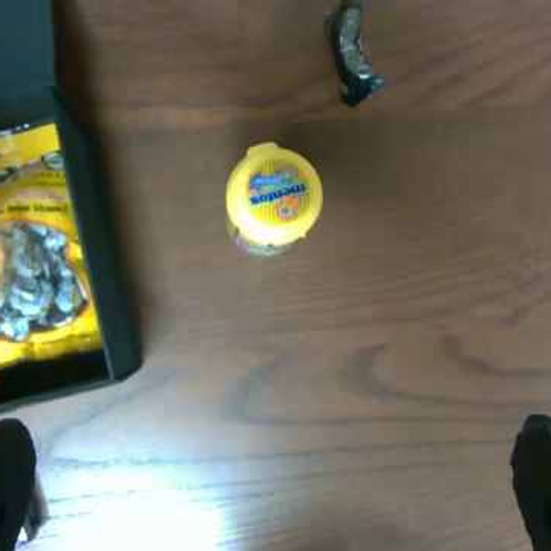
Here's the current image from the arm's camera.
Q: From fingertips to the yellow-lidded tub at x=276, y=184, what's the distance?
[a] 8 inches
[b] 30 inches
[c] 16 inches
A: a
